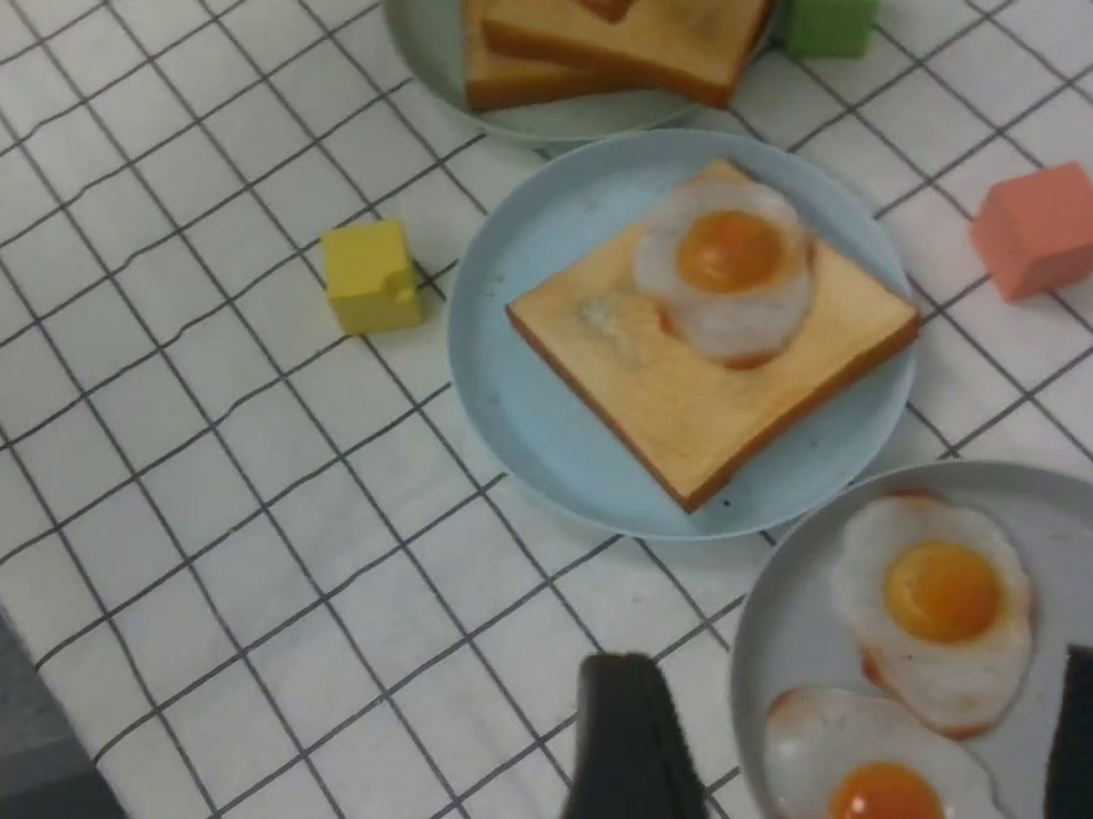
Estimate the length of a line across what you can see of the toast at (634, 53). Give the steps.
Real size ≈ 10.8 cm
Opposite edges: (504, 53), (749, 53)
Apparent size = 749 - 504 = 245 px
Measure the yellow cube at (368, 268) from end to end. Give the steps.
Real size ≈ 4.6 cm
Opposite edges: (360, 225), (380, 330)
Apparent size = sqrt((380 - 360)^2 + (330 - 225)^2) = 107 px
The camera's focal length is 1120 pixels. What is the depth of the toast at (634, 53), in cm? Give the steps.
Depth = focal length * real size / apparent size = 1120 * 10.8 / 245 = 49.4 cm
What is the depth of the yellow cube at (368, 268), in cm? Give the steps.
Depth = focal length * real size / apparent size = 1120 * 4.6 / 107 = 48.1 cm
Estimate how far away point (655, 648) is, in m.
0.435
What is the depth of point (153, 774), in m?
0.447
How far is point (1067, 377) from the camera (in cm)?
45.0
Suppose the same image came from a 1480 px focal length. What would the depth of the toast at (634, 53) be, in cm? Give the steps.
Depth = focal length * real size / apparent size = 1480 * 10.8 / 245 = 65.2 cm
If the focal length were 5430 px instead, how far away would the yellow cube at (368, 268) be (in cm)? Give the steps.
Depth = focal length * real size / apparent size = 5430 * 4.6 / 107 = 233.4 cm
